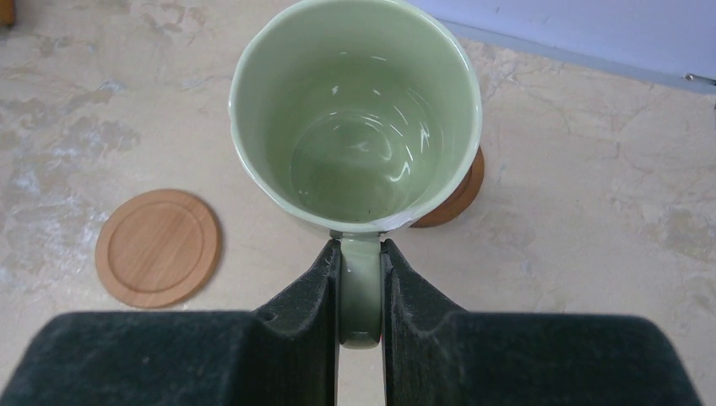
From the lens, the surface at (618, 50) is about 36.5 centimeters away.
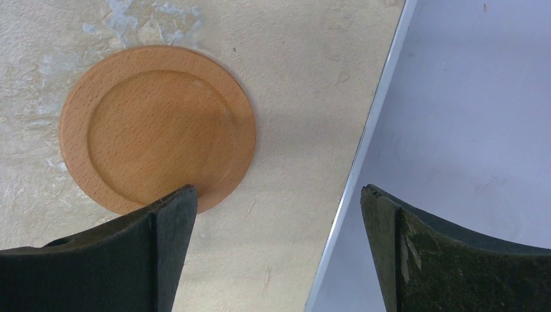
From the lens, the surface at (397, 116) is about 20.7 centimeters away.
